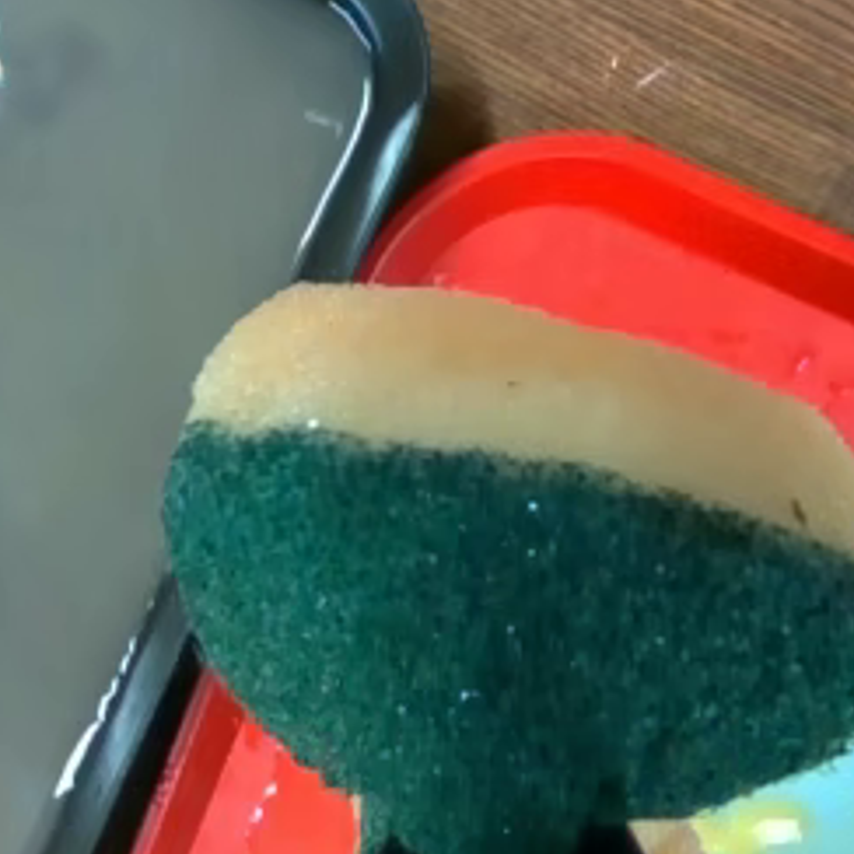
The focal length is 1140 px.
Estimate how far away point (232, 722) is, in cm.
25.6
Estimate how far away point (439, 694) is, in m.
0.081
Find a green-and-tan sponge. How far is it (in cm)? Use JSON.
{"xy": [540, 551], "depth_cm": 8.0}
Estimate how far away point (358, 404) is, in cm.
8.3
